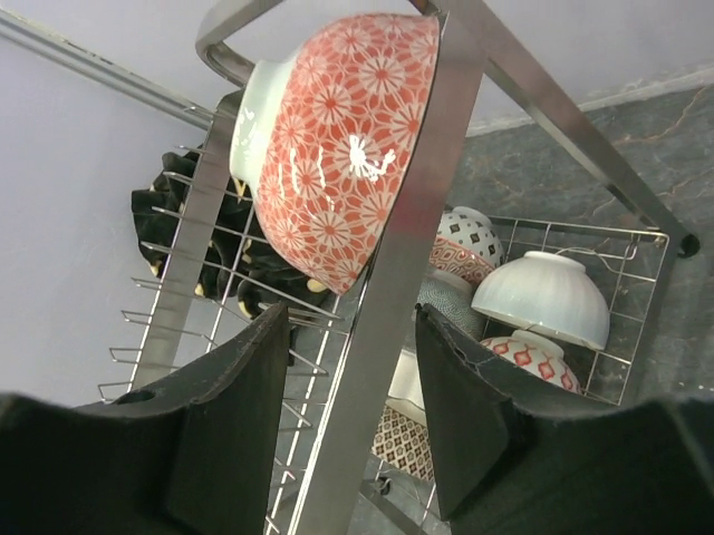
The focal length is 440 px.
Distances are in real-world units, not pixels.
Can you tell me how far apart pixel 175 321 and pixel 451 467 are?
313 millimetres

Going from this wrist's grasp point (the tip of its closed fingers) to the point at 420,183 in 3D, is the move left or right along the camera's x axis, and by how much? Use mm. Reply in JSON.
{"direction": "right", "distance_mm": 27}

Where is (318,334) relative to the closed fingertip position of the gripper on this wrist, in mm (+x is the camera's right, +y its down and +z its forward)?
(-68, 103, 644)

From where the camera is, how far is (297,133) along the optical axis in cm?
13.7

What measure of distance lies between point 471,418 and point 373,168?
0.08 m

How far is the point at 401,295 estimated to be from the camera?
17.8 centimetres

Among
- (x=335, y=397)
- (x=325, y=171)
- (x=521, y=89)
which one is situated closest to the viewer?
(x=325, y=171)

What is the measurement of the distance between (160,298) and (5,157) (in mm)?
541

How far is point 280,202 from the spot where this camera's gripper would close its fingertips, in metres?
0.05

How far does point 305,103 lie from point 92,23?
0.69 meters

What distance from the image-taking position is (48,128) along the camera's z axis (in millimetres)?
704

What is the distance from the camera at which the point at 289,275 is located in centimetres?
72.5

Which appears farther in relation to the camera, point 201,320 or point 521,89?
point 201,320

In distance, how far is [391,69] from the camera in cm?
13.2

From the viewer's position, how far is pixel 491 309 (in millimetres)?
378

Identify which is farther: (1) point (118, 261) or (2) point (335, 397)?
(1) point (118, 261)

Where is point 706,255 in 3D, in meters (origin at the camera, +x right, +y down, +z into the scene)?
(0.319, -0.012, 0.393)

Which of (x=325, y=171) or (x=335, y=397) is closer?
(x=325, y=171)

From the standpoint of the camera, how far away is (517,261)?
0.40 m

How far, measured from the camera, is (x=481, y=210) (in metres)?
0.59

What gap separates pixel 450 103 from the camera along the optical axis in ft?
0.59

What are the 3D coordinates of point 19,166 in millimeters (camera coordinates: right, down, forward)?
(-535, -163, 684)

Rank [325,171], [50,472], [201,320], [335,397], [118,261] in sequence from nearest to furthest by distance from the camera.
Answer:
[50,472]
[325,171]
[335,397]
[118,261]
[201,320]

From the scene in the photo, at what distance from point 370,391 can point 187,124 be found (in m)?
0.82

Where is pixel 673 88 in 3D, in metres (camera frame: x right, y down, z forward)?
(0.327, -0.187, 0.446)

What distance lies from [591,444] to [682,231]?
17.78 inches

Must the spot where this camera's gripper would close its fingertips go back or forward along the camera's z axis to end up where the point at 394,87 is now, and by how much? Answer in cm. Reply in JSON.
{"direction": "back", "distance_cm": 1.8}
